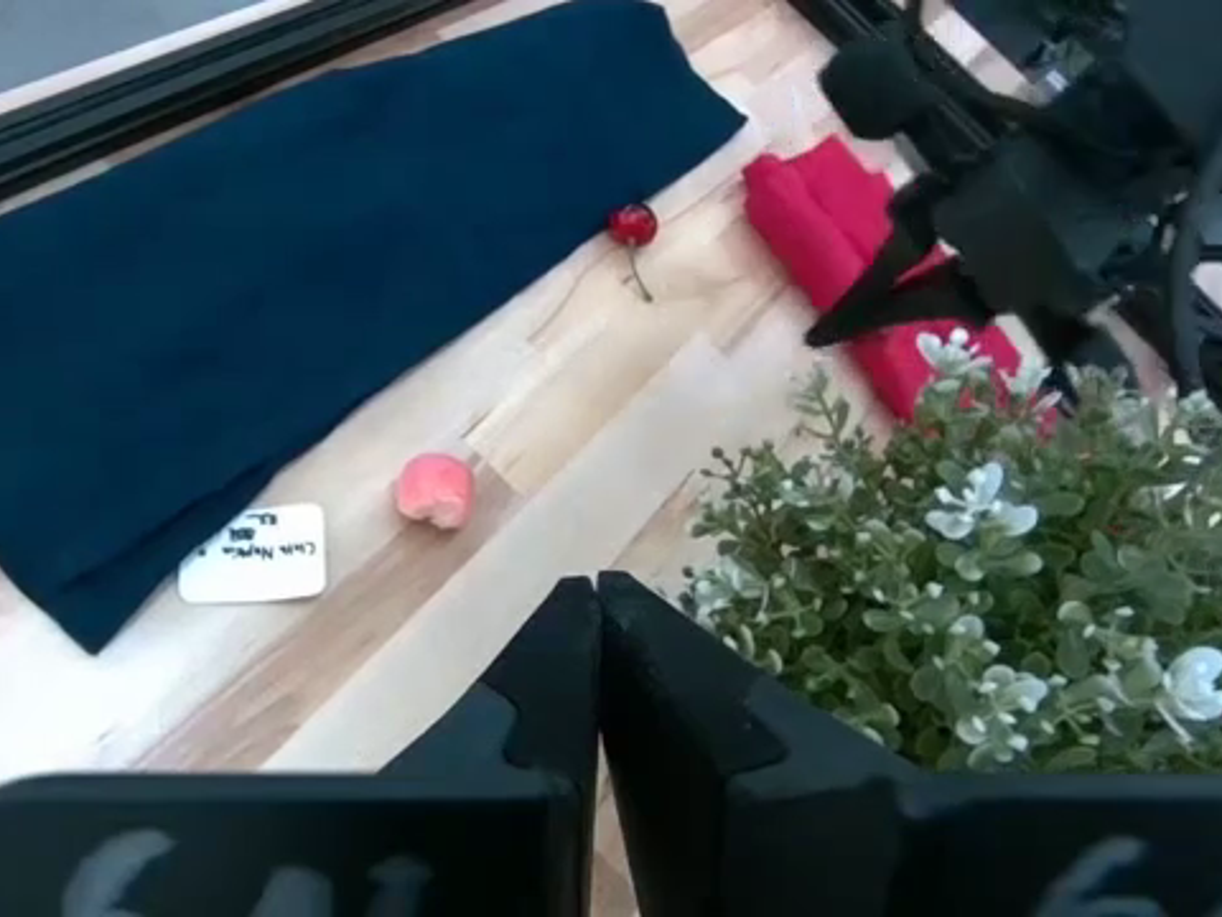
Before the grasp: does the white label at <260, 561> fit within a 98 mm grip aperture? yes
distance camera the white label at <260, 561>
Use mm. 294 mm
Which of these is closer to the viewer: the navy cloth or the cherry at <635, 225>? the navy cloth
